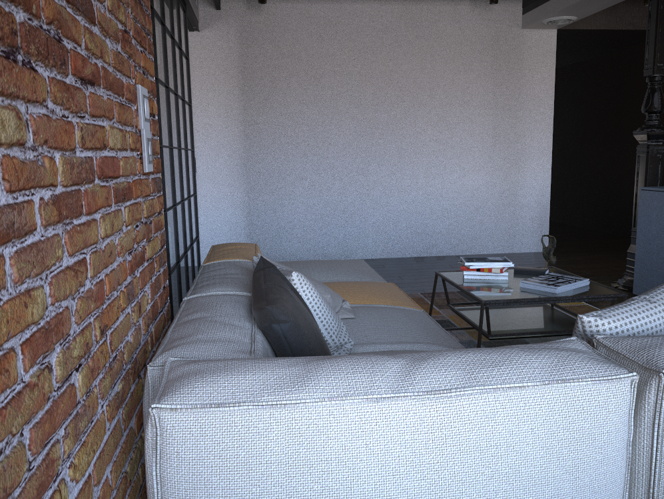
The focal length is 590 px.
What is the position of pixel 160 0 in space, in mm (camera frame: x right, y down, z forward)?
(-1051, -1527, 3637)

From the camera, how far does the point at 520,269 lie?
349cm

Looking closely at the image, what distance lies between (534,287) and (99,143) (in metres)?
2.41

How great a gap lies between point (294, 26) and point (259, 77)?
628 mm

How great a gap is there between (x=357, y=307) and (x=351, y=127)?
151 inches

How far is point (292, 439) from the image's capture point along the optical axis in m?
1.16

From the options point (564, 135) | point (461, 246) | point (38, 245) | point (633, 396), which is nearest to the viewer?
point (38, 245)

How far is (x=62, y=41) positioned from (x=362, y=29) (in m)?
5.42

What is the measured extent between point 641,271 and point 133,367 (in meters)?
4.11

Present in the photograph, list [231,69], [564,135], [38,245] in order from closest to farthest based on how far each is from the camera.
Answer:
[38,245] < [231,69] < [564,135]

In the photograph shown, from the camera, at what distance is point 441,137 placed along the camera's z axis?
6.38 meters

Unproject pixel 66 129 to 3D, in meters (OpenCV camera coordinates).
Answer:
(-0.49, -0.22, 1.08)

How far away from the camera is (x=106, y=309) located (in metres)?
1.31

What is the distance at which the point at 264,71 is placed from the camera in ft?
19.8

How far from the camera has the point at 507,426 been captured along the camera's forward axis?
121 centimetres

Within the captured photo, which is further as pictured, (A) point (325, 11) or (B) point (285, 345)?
(A) point (325, 11)

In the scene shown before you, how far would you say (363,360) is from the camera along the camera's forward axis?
1309 mm

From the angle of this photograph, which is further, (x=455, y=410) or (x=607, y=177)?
(x=607, y=177)

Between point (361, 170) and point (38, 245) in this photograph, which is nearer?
point (38, 245)

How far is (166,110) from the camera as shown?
3.67 metres

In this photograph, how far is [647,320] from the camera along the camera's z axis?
1.57 metres

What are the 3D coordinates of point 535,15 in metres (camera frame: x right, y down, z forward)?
(2.06, -2.36, 5.99)

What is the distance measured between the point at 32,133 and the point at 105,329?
0.51 meters
